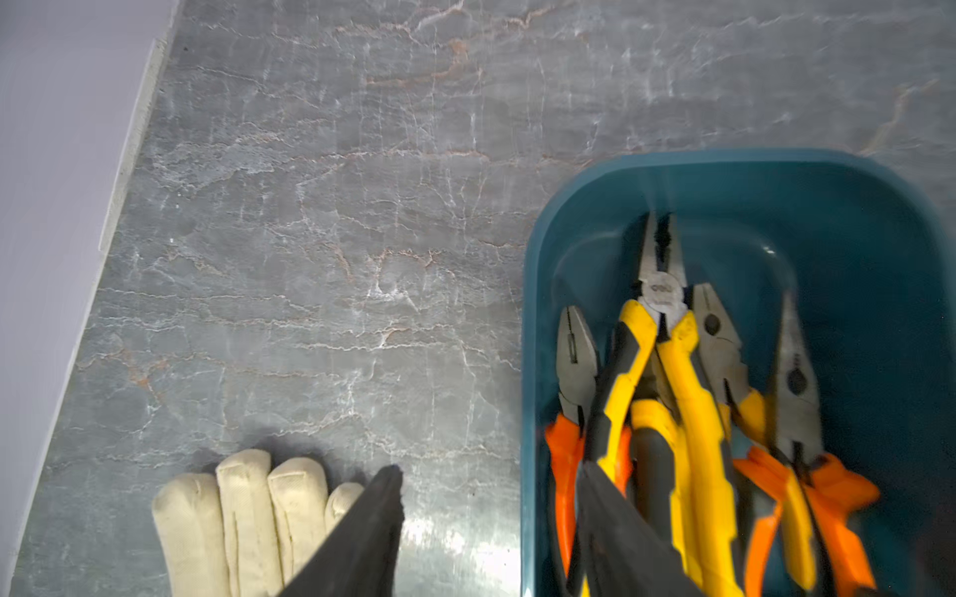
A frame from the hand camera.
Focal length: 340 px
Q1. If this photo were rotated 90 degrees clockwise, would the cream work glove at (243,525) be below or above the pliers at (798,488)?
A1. above

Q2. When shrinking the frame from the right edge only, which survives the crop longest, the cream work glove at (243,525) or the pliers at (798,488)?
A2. the cream work glove

